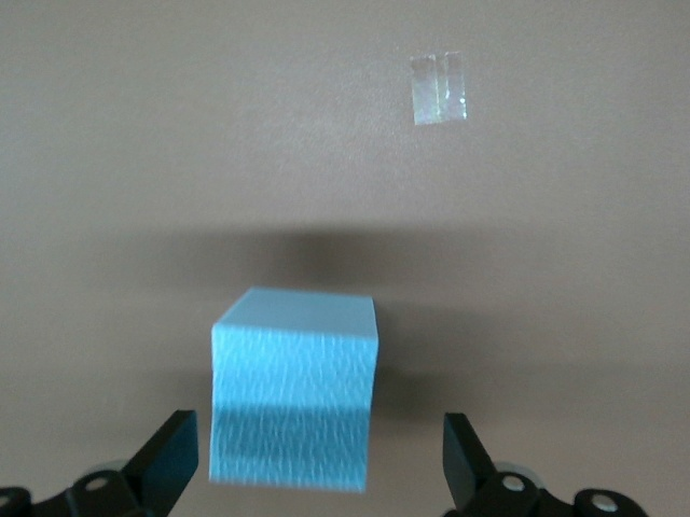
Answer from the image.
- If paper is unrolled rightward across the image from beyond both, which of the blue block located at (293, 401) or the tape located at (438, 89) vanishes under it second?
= the tape
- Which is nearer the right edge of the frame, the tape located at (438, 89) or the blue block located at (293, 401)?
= the tape
